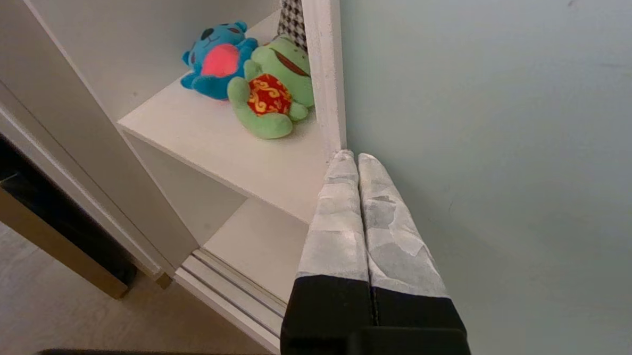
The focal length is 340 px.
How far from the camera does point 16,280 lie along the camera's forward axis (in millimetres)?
1044

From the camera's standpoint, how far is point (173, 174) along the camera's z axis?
0.751 meters

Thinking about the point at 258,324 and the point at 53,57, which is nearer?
the point at 53,57

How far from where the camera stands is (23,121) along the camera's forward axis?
514mm

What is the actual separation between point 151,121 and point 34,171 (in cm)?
30.6

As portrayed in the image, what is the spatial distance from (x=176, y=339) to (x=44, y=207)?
17.34 inches

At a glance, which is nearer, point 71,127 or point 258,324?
point 71,127

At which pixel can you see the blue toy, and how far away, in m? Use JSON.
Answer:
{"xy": [217, 59], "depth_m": 0.581}

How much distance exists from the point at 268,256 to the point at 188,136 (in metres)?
0.456

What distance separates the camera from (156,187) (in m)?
0.751

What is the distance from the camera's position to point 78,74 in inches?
21.36

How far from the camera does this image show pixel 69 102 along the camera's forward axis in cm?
55.5

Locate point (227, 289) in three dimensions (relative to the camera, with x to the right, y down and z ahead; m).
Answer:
(-0.226, 0.288, 0.877)

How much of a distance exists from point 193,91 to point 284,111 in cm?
23.6

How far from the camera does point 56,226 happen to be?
750mm

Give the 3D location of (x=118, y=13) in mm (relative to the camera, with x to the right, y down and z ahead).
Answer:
(-313, -260, 546)

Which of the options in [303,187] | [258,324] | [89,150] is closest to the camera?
[303,187]

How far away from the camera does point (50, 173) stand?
2.067ft

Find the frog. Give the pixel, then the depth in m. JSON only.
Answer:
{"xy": [271, 94], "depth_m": 0.501}
